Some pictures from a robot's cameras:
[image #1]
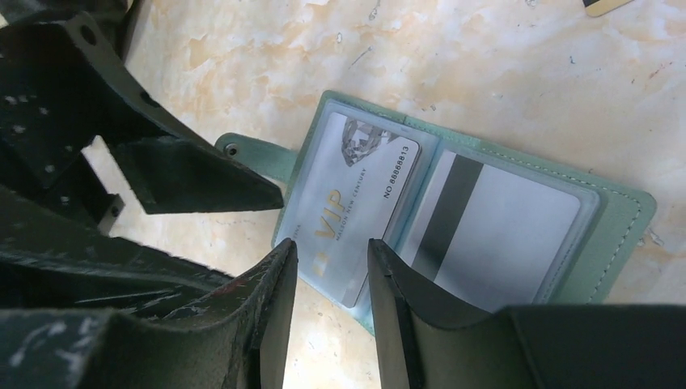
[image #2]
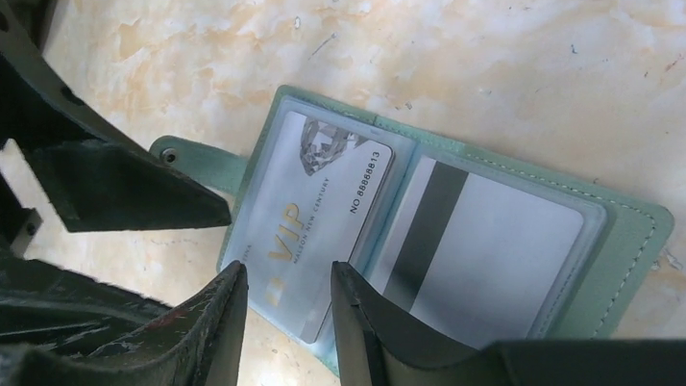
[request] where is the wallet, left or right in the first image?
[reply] Right.
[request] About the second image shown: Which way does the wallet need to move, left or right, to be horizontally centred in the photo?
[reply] Left.
